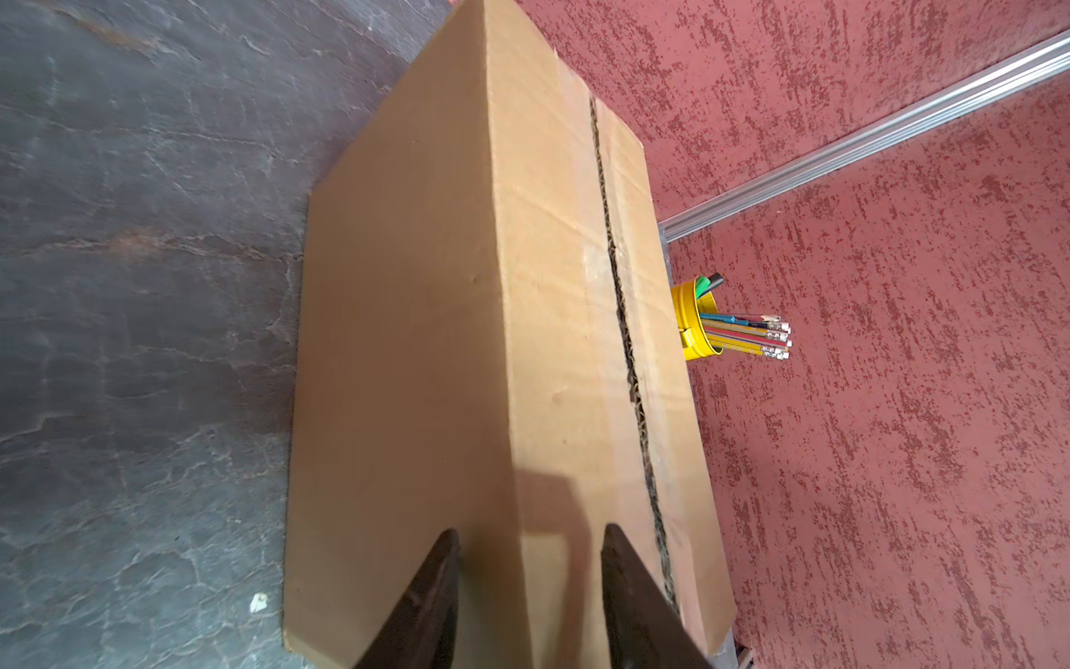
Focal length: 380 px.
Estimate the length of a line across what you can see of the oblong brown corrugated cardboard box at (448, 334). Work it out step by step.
Actual size ≈ 19.8 cm
Endpoints: (299, 335), (678, 333)
Size in the image = √((678 − 299)² + (335 − 333)²) = 379 px
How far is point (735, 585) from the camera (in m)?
0.632
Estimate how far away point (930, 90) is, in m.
0.562
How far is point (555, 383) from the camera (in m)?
0.110
